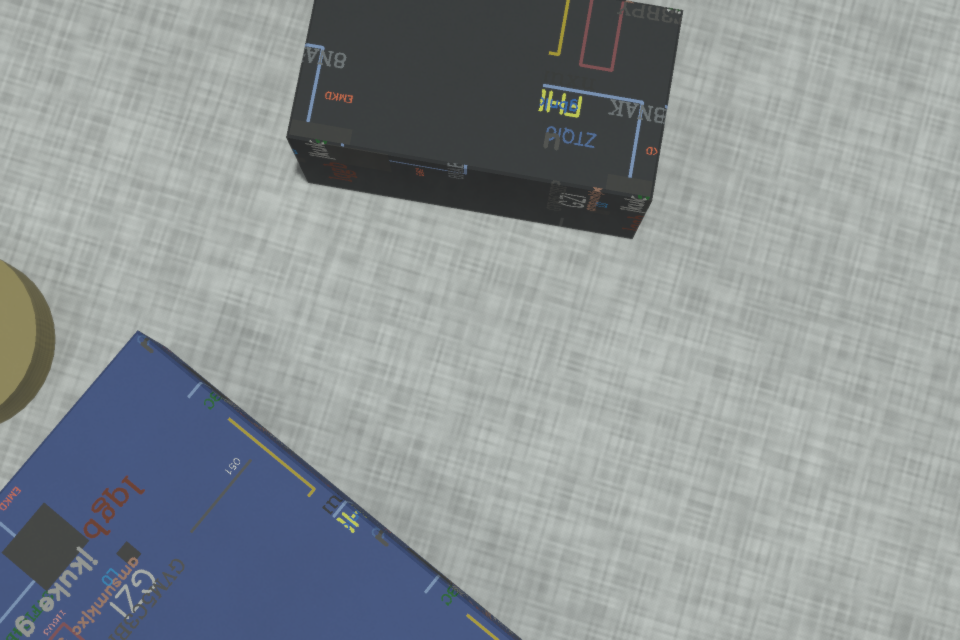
The scene depth at the box at <490, 105> is 38.7 centimetres.
The direct distance between the box at <490, 105> and point <633, 43> works out to 4.3 centimetres.
The z-distance from the camera to point <157, 492> is 38.4 centimetres.
From the viewpoint of this photo, point <318, 323> is 43.0 centimetres away.
The distance from point <157, 492> to point <318, 323> is 7.5 centimetres.
The camera is separated from point <577, 132> by 38.6 centimetres.
The picture puts point <633, 43> at a depth of 38.9 centimetres.
The camera is separated from point <71, 571> by 38.1 centimetres.
